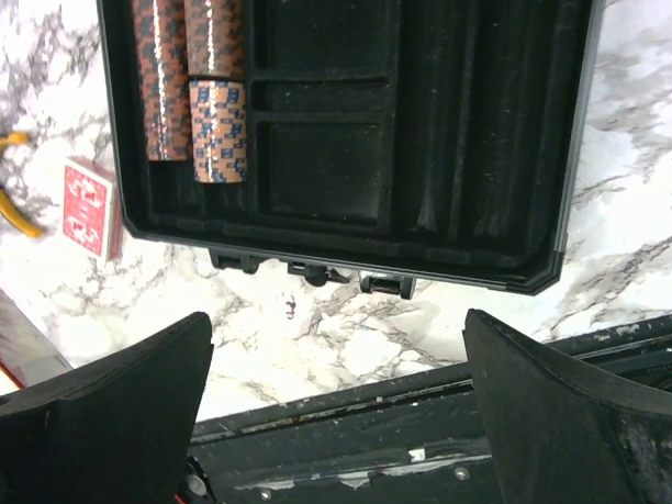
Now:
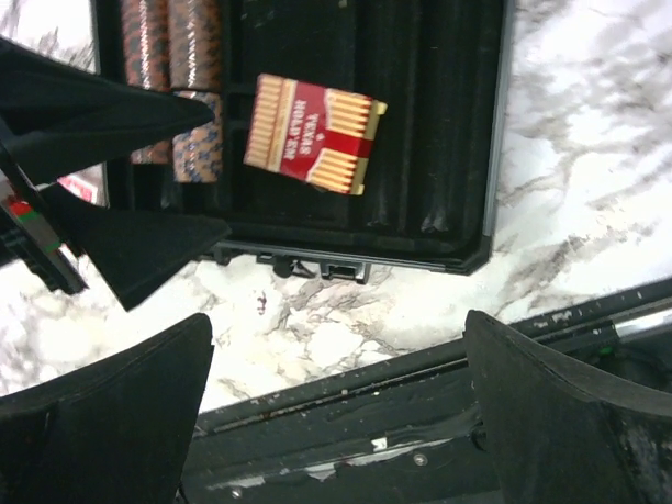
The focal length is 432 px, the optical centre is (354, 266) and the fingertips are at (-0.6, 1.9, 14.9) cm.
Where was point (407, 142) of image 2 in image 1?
[462, 138]
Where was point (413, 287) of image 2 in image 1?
[459, 296]
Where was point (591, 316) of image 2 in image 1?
[662, 331]
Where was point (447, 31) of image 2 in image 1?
[512, 4]
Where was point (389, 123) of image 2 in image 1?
[438, 115]
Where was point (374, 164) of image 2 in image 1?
[420, 161]
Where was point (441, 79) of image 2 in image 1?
[503, 63]
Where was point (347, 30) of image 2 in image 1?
[390, 4]
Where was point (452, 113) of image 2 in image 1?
[514, 103]
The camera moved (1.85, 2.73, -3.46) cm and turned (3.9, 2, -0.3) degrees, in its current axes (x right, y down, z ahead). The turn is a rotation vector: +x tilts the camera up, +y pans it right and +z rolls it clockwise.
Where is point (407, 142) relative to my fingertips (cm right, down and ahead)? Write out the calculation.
In image 1: (462, 138)
Lens distortion: small
With the camera's turn undone = (462, 138) rotated by (-3.9, -2, 0.3) degrees = (445, 171)
Parallax in x = 445 - 407 = 38 px
Pixels from centre = 445 - 354 = 91 px
Depth = (focal length * move right - pixels from centre * move ahead) / parallax = (432 * 1.85 - 91 * (-3.46)) / 38 = (799.2 - (-314.86)) / 38 = 1114.06 / 38 = 29.3 cm
Right of the camera = (x - centre x) * depth / focal length = (407 - 354) * 29.3 / 432 = 3.6 cm
Down from the camera = (y - centre y) * depth / focal length = (142 - 266) * 29.3 / 432 = -8.4 cm
From the fingertips = (right, down, depth) - fingertips = (3.6, -8.4, 29.3) - (-0.6, 1.9, 14.9) = (4.2, -10.3, 14.4) cm
Would closing now pinch that exact spot? no
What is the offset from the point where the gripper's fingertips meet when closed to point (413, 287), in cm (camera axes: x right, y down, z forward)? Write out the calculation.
In image 1: (459, 296)
Lens distortion: small
With the camera's turn undone = (459, 296) rotated by (-3.9, -2, 0.3) degrees = (444, 326)
Parallax in y = 326 - 287 = 39 px
Pixels from centre = 326 - 266 = 60 px
Depth = (focal length * move down - pixels from centre * move ahead) / parallax = (432 * 2.73 - 60 * (-3.46)) / 39 = (1179.36 - (-207.6)) / 39 = 1386.96 / 39 = 35.6 cm
Right of the camera = (x - centre x) * depth / focal length = (413 - 354) * 35.6 / 432 = 4.9 cm
Down from the camera = (y - centre y) * depth / focal length = (287 - 266) * 35.6 / 432 = 1.7 cm
From the fingertips = (right, down, depth) - fingertips = (4.9, 1.7, 35.6) - (-0.6, 1.9, 14.9) = (5.5, -0.2, 20.7) cm
Would closing now pinch that exact spot? no
